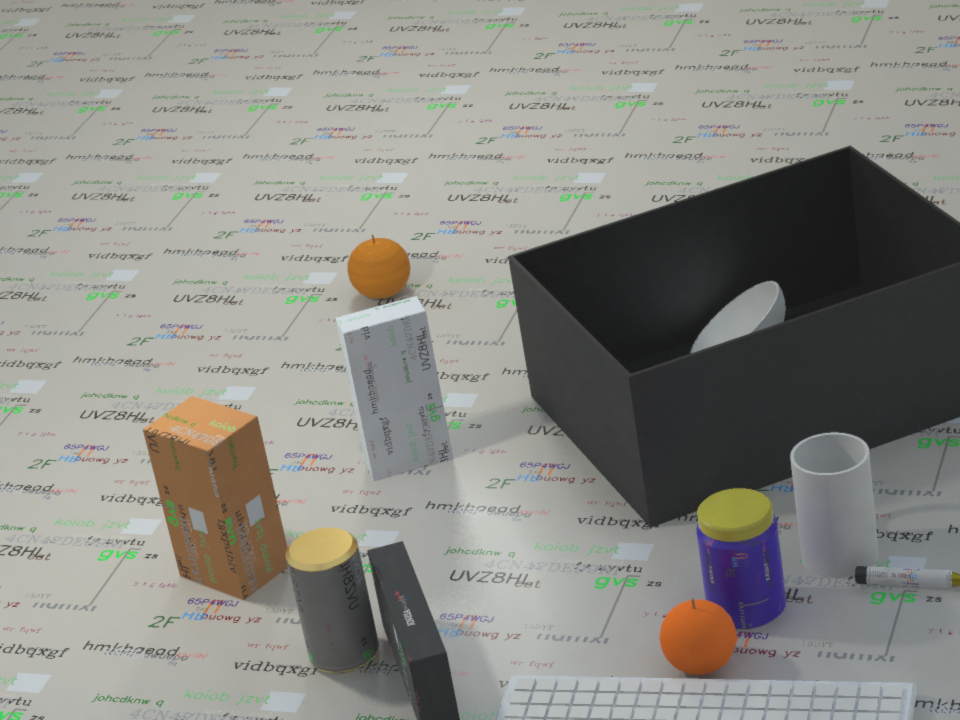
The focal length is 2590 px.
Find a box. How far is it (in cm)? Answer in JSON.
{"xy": [217, 496], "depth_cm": 244.3}
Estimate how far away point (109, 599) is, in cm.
253.9
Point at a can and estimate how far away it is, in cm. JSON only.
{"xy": [332, 600], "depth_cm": 232.9}
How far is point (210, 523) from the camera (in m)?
2.473
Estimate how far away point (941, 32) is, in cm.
340.6
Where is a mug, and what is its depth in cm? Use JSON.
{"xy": [834, 504], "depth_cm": 234.3}
